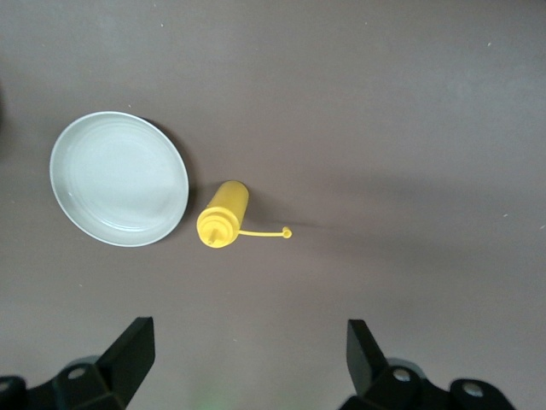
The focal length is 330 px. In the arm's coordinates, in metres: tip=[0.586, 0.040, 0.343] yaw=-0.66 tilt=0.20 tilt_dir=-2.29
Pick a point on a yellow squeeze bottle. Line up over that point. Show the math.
Yellow squeeze bottle: pixel (220, 219)
Going straight down, the gripper lands at: (267, 175)
Offset right in the image ≈ -0.048 m
Offset up in the image ≈ -0.015 m
Image right, in the arm's axes = (cos(yaw), sin(yaw)) = (cos(-0.66), sin(-0.66)) = (0.790, -0.613)
Image up, in the arm's axes = (-sin(yaw), cos(yaw)) = (0.613, 0.790)
Move = offset right × image right + offset up × image up = -0.048 × (0.790, -0.613) + (-0.015) × (0.613, 0.790) = (-0.047, 0.018) m
Target = tip + move = (0.586, 0.040) + (-0.047, 0.018) = (0.539, 0.058) m
Distance to move = √((-0.047)² + 0.018²) = 0.050 m
Already lined up (within 0.02 m)? 0.050 ≥ 0.02, so no
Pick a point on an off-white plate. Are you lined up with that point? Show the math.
Off-white plate: pixel (118, 175)
Going straight down, the gripper lands at: (267, 175)
Offset right in the image ≈ -0.220 m
Offset up in the image ≈ 0.004 m
Image right, in the arm's axes = (cos(yaw), sin(yaw)) = (cos(-0.66), sin(-0.66)) = (0.790, -0.613)
Image up, in the arm's axes = (-sin(yaw), cos(yaw)) = (0.613, 0.790)
Move = offset right × image right + offset up × image up = -0.220 × (0.790, -0.613) + 0.004 × (0.613, 0.790) = (-0.171, 0.138) m
Target = tip + move = (0.586, 0.040) + (-0.171, 0.138) = (0.415, 0.178) m
Distance to move = √((-0.171)² + 0.138²) = 0.220 m
Lined up (within 0.02 m)? 0.220 ≥ 0.02, so no
